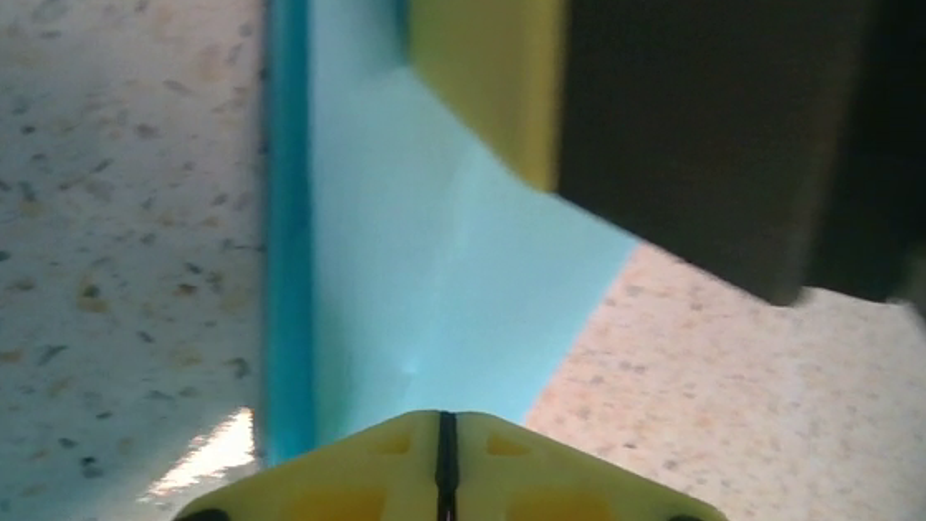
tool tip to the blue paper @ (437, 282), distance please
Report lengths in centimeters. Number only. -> 3.6
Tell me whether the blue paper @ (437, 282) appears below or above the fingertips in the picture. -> above
